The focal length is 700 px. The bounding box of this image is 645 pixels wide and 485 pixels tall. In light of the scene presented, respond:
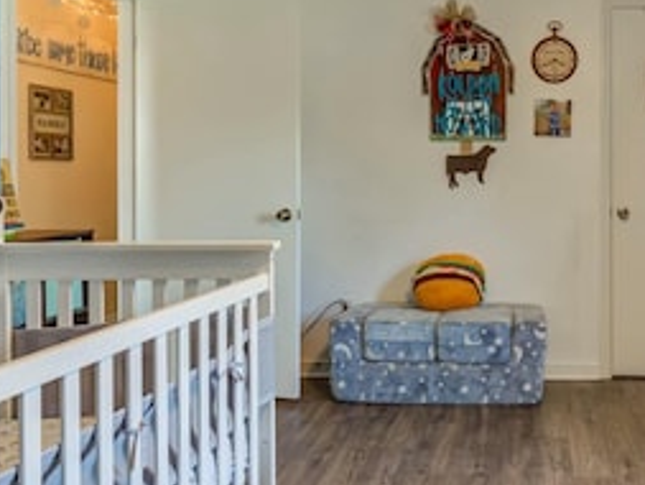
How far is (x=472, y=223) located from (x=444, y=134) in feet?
1.63

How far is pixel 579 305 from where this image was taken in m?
3.51

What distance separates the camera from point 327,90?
152 inches

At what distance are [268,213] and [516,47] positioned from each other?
1.51m

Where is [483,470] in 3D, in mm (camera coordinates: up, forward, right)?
(-824, 2542, 592)

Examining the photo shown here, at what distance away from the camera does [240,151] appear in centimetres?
367

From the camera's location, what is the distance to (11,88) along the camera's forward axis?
9.78 feet

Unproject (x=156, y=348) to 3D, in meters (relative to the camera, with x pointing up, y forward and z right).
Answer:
(-0.19, 1.43, -0.28)

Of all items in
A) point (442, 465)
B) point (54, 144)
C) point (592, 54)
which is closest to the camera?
point (442, 465)

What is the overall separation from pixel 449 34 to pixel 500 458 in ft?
6.94

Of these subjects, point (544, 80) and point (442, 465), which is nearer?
point (442, 465)

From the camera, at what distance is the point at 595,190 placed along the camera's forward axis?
3431 millimetres

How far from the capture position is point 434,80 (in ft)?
11.9

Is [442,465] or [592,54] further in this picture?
[592,54]

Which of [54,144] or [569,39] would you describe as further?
[54,144]

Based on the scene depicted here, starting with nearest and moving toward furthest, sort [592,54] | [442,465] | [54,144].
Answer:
[442,465] → [592,54] → [54,144]

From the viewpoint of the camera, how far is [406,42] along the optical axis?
3684mm

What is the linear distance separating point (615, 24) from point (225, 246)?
253cm

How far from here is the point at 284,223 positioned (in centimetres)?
361

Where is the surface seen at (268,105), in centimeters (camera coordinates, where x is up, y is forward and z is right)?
(68, 359, -23)

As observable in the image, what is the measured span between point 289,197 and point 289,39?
772mm

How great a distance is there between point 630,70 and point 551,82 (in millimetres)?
420

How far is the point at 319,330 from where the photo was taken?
3.93 meters
